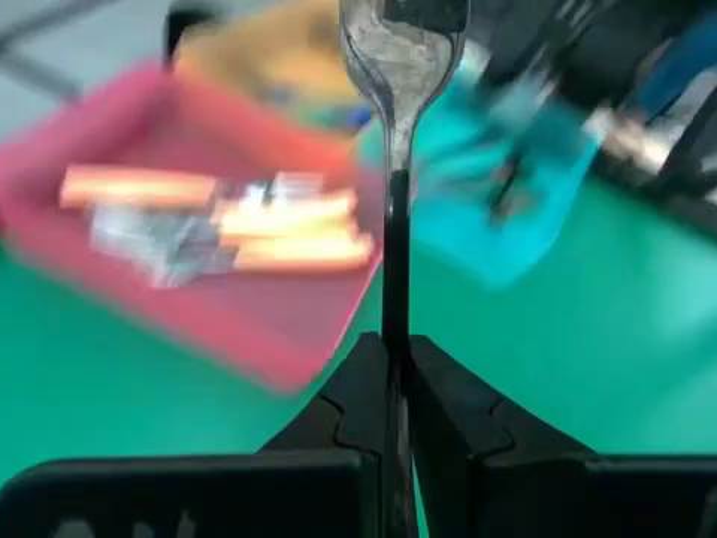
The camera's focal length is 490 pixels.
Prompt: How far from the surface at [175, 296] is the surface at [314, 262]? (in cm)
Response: 13.1 centimeters

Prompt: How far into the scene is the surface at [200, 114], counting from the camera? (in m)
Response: 0.423 meters

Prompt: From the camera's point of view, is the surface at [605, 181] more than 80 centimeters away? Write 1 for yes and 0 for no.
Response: 0

